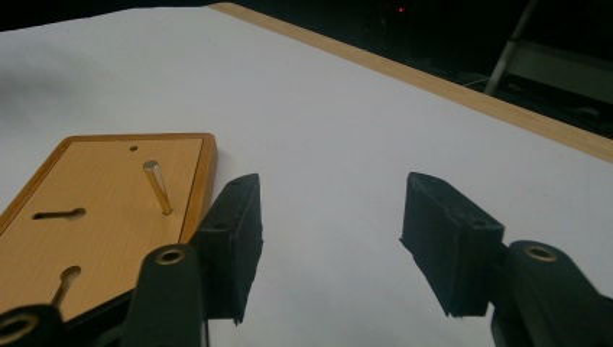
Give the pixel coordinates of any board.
101,210
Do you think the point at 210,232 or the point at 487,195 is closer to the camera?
The point at 210,232
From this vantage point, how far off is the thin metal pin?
Roughly 18.6 centimeters
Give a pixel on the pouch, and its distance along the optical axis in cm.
Can't see any pouch
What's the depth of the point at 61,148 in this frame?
Roughly 24.8 centimeters
